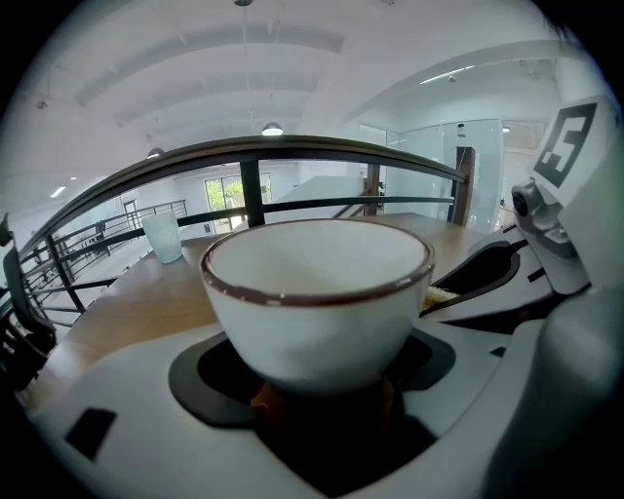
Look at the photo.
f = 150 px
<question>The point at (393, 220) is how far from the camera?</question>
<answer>About 51.5 centimetres.</answer>
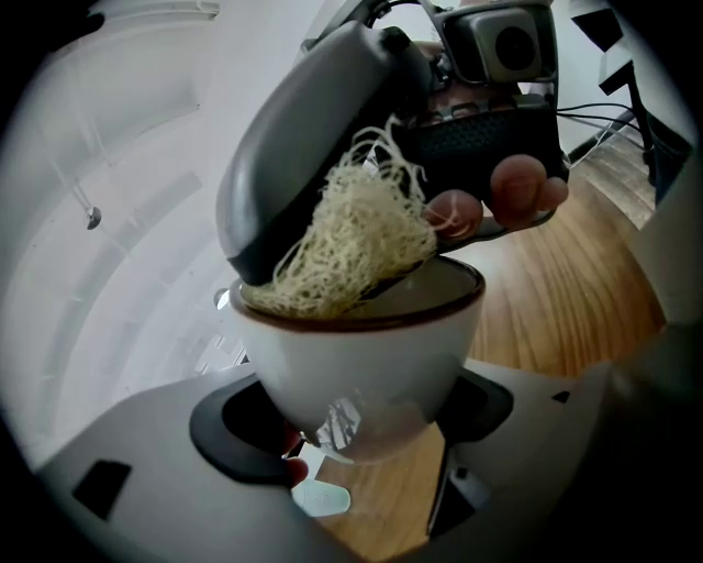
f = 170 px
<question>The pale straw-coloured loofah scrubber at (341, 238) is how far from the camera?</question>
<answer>About 4.7 centimetres.</answer>
